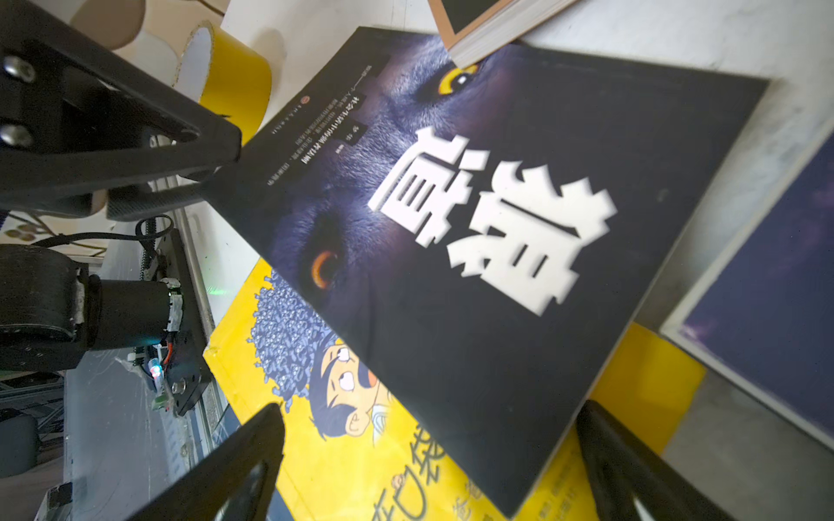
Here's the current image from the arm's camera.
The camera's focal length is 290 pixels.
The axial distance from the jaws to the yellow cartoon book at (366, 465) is 1.0 centimeters.
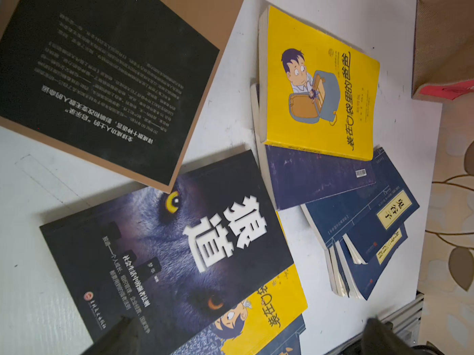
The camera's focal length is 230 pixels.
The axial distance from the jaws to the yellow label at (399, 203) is 31.2 centimeters.
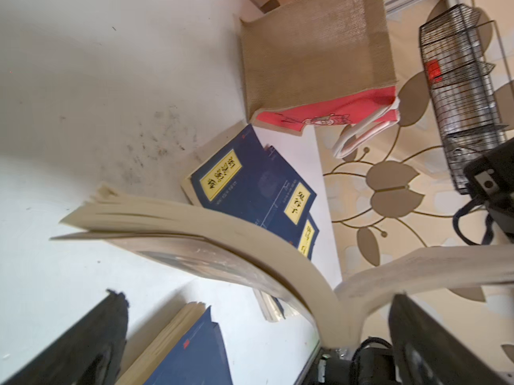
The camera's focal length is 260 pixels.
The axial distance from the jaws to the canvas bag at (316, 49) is 39.9 centimeters.
